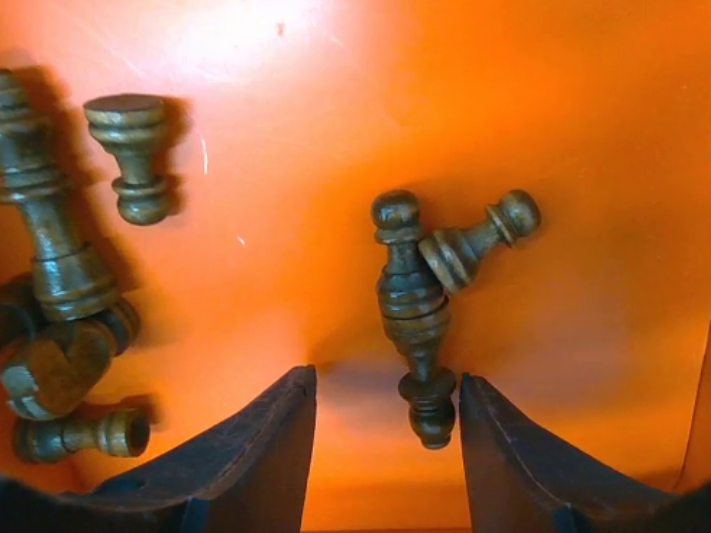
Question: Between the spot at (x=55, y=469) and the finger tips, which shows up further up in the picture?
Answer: The finger tips.

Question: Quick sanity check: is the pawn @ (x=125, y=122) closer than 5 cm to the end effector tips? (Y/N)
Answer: N.

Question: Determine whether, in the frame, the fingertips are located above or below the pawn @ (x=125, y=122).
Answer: Below.

